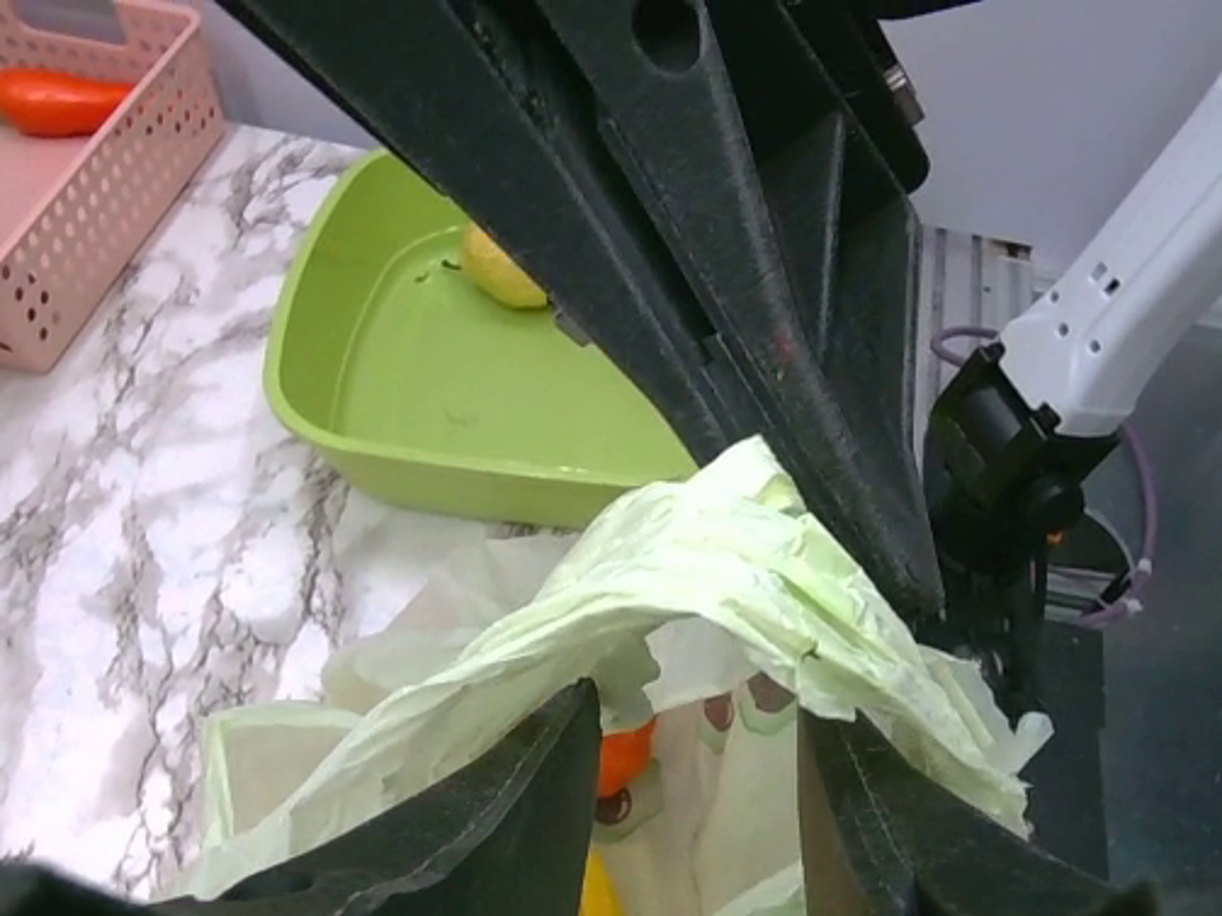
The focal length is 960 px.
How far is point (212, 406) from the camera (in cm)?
59.1
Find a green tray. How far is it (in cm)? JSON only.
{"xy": [450, 402], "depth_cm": 61.1}
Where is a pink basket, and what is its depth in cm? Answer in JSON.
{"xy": [61, 207], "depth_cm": 56.6}
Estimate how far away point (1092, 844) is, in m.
0.511
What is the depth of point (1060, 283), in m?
0.443
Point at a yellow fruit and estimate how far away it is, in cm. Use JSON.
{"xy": [487, 273], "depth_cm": 62.8}
